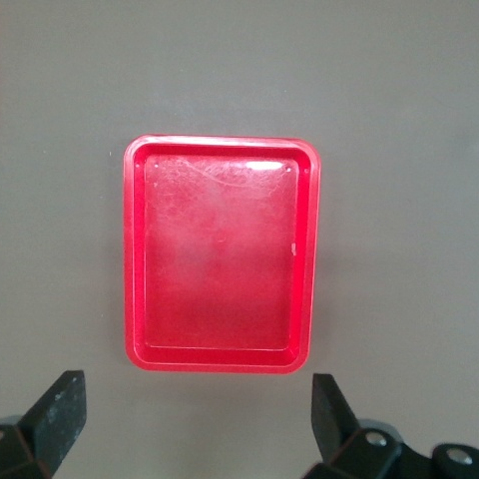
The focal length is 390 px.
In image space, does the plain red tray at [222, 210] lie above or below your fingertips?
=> In the image, the plain red tray at [222, 210] is above the fingertips.
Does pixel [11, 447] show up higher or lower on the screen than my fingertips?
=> In the photo, pixel [11, 447] appears lower than the fingertips.
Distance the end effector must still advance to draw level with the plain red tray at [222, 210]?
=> Looks like 40.3 cm.
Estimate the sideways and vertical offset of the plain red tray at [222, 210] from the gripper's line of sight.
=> 0.6 cm right and 5.8 cm up to line up with the plain red tray at [222, 210].
